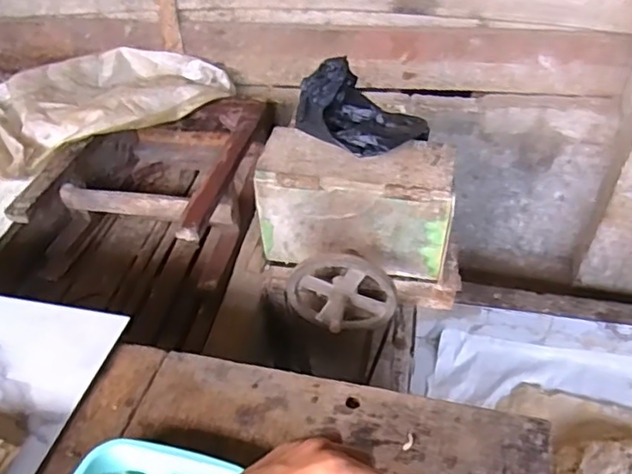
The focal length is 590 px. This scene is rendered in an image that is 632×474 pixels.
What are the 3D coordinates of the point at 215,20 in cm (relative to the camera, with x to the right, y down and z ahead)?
(-29.0, -62.9, 172.9)

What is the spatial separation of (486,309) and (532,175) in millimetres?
460

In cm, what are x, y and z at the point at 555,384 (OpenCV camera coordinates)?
(70.1, 43.3, 168.3)

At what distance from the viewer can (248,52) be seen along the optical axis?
5.855 ft

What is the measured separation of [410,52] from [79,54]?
1017 mm

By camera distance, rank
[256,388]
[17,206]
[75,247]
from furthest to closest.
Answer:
[75,247], [17,206], [256,388]

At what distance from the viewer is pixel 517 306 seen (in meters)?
1.656

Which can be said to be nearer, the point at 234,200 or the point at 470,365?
the point at 234,200

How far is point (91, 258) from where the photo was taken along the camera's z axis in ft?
4.956

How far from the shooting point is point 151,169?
1770 mm

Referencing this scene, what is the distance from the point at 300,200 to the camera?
1064 mm

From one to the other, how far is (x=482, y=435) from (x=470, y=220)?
4.557ft

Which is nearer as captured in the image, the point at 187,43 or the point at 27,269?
the point at 27,269

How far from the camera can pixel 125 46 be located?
5.979 ft

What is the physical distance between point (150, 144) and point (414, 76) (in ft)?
2.645

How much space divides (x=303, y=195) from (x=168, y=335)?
0.528 meters

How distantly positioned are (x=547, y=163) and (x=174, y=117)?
1.106 m

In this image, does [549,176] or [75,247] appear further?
[549,176]

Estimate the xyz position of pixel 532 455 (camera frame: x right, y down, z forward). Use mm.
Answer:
(264, 266, 702)

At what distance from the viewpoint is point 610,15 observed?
1.543 metres

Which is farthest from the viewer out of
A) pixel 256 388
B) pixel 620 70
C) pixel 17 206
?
pixel 620 70

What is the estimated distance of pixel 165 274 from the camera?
1493 mm

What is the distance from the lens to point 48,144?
5.038 feet
